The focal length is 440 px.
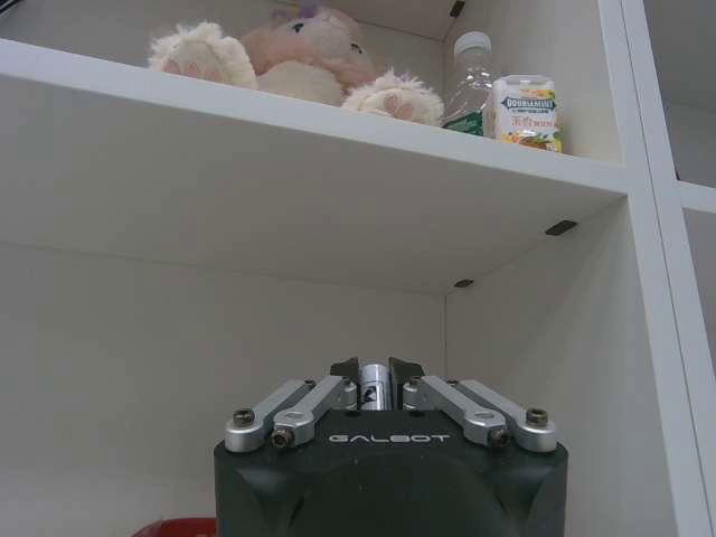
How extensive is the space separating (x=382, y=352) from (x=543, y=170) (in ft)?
0.82

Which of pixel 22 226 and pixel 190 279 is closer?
pixel 22 226

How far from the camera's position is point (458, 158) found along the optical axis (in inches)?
8.63

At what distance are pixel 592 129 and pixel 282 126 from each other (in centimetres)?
19.9

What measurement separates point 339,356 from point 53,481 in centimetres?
24.8

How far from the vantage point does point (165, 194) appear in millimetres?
270

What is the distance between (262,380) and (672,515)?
300 millimetres

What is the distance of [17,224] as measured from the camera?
1.082ft

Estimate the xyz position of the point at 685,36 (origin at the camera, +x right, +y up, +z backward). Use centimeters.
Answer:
(40.6, 28.7, -53.2)

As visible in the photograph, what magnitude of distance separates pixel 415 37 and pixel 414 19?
0.076 ft

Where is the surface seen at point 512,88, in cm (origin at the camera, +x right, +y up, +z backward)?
(10.6, 12.1, -28.8)

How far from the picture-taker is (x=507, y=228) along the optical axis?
0.954 ft

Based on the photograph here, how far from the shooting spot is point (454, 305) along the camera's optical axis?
0.44m

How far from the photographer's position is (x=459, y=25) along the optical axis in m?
0.52

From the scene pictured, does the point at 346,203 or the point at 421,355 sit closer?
the point at 346,203

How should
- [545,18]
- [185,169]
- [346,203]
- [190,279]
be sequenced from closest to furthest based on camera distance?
[185,169]
[346,203]
[545,18]
[190,279]

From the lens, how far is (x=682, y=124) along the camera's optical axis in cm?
62.8

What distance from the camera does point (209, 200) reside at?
277 millimetres

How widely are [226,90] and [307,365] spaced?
269 millimetres

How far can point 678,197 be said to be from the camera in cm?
25.0

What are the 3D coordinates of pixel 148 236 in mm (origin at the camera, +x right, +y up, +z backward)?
(-159, 27, -339)

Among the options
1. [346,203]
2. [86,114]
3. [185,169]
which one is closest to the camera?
[86,114]

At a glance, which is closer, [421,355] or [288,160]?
[288,160]
